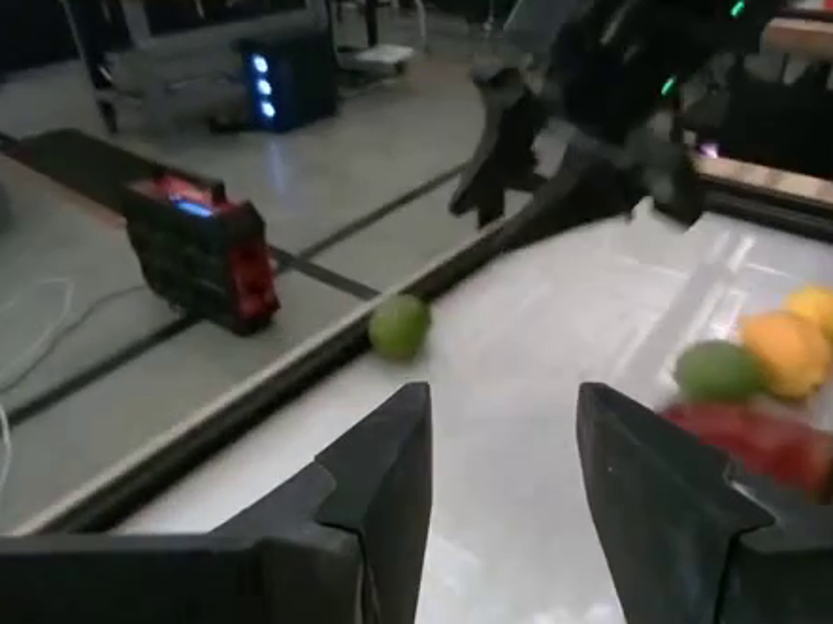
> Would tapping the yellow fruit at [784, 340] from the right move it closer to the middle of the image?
Yes.
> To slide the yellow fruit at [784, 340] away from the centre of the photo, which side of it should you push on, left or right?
Left.
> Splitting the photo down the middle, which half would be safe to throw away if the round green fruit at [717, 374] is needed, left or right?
Left.
